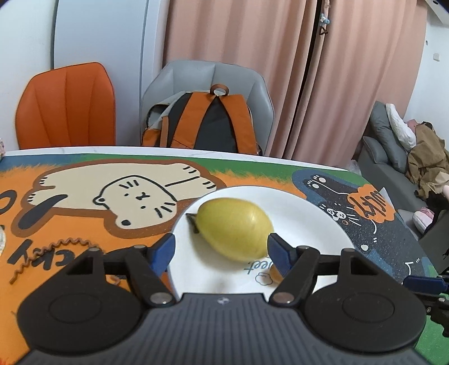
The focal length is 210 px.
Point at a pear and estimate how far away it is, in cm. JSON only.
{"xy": [233, 228], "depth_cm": 18.7}
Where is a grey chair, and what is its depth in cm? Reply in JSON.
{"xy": [252, 81], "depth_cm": 69.0}
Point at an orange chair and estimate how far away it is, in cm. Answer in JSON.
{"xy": [66, 108], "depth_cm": 67.0}
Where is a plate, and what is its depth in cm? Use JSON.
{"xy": [317, 221], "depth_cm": 24.7}
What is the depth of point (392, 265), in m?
0.231
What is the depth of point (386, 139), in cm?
148.0
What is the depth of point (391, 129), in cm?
147.2
